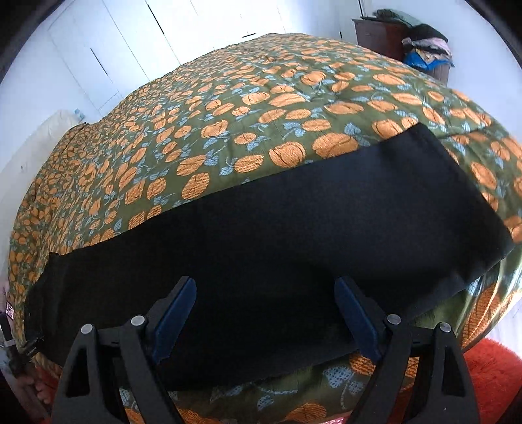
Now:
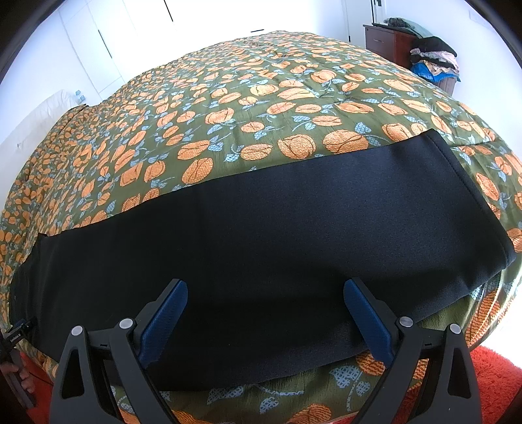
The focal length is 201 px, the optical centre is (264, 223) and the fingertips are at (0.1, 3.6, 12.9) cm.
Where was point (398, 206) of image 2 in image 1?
[387, 205]
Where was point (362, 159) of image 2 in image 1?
[351, 162]
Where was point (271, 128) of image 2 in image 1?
[262, 138]
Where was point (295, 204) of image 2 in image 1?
[286, 211]
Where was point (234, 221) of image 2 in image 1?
[230, 232]
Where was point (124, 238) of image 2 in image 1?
[132, 254]
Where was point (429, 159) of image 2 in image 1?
[418, 155]
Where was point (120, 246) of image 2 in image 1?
[129, 262]
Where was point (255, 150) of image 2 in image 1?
[248, 162]
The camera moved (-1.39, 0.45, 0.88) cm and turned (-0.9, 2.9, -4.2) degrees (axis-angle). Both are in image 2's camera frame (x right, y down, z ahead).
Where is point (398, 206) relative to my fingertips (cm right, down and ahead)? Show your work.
Same point in image 1: (387, 205)
Lens distortion: too large to triangulate
Depth ~ 13.1 cm
Right of the camera ~ 10.4 cm
Down from the camera ~ -1.3 cm
From the fingertips = (right, down, depth) - fingertips = (10.4, -1.3, 13.1) - (0.1, 3.6, 12.9) = (10.3, -4.9, 0.2) cm
Between the fingers? no
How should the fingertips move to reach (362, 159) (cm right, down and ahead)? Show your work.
Same point in image 1: (351, 162)
Lens distortion: too large to triangulate
Depth ~ 16.6 cm
Right of the camera ~ 9.2 cm
Down from the camera ~ -6.0 cm
From the fingertips = (right, down, depth) - fingertips = (9.2, -6.0, 16.6) - (0.1, 3.6, 12.9) = (9.1, -9.6, 3.7) cm
Between the fingers? no
